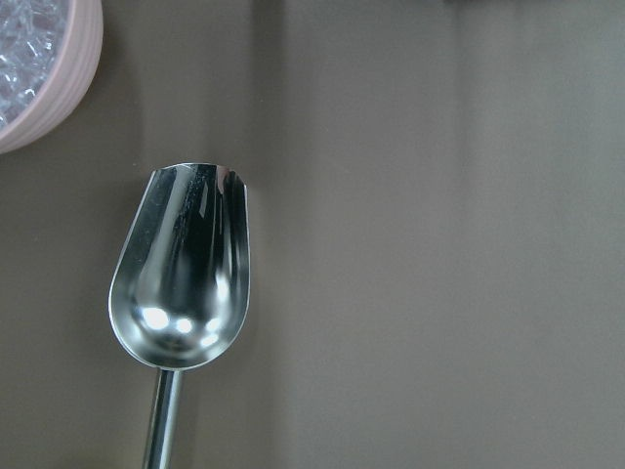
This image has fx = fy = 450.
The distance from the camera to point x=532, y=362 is 0.348 m.
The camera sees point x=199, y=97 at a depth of 0.346 m.
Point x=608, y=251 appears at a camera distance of 0.339 m.
